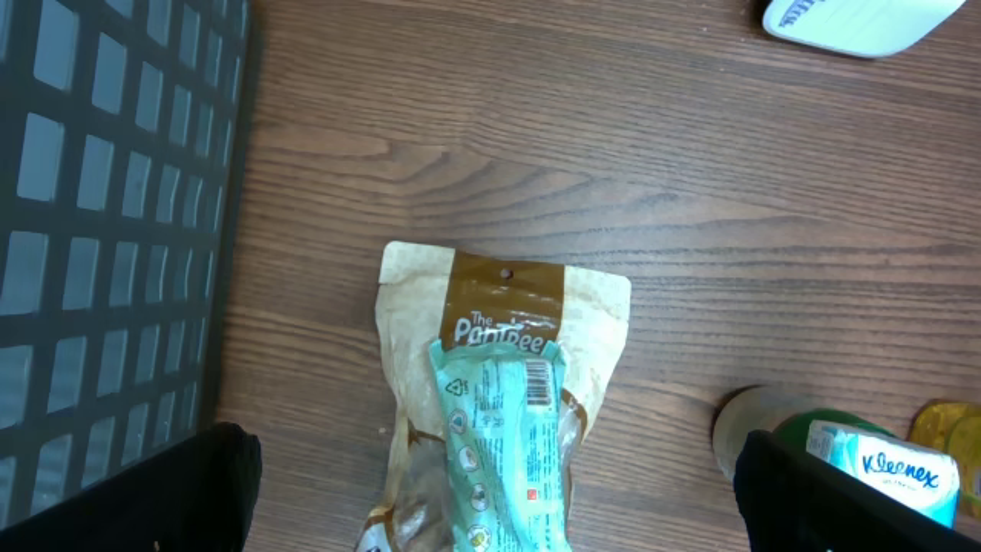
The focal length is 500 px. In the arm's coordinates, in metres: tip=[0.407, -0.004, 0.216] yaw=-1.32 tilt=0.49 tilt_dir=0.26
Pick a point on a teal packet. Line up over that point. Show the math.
Teal packet: at (498, 382)
Spot straight below the gripper: (491, 350)
Error right in the picture ≈ 0.003 m
Error up in the picture ≈ -0.016 m
Picture right, in the arm's axes = (cos(yaw), sin(yaw)) = (cos(-1.32), sin(-1.32)) = (0.248, -0.969)
Picture up, in the arm's axes = (-sin(yaw), cos(yaw)) = (0.969, 0.248)
Move = error right · picture right + error up · picture up = 0.003 · (0.248, -0.969) + (-0.016) · (0.969, 0.248) = (-0.015, -0.007) m
New position = tip + move = (0.407, -0.004) + (-0.015, -0.007) = (0.392, -0.011) m
Distance to move = √((-0.015)² + (-0.007)²) = 0.017 m
Lined up before the move (within 0.02 m)? 0.017 < 0.02, so yes
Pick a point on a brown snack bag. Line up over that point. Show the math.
Brown snack bag: at (462, 298)
Spot straight below the gripper: (491, 350)
Error right in the picture ≈ -0.019 m
Error up in the picture ≈ 0.028 m
Picture right, in the arm's axes = (cos(yaw), sin(yaw)) = (cos(-1.32), sin(-1.32)) = (0.248, -0.969)
Picture up, in the arm's axes = (-sin(yaw), cos(yaw)) = (0.969, 0.248)
Move = error right · picture right + error up · picture up = -0.019 · (0.248, -0.969) + 0.028 · (0.969, 0.248) = (0.022, 0.025) m
New position = tip + move = (0.407, -0.004) + (0.022, 0.025) = (0.429, 0.021) m
Distance to move = √(0.022² + 0.025²) = 0.033 m
Lined up before the move (within 0.02 m)? 0.033 ≥ 0.02, so no
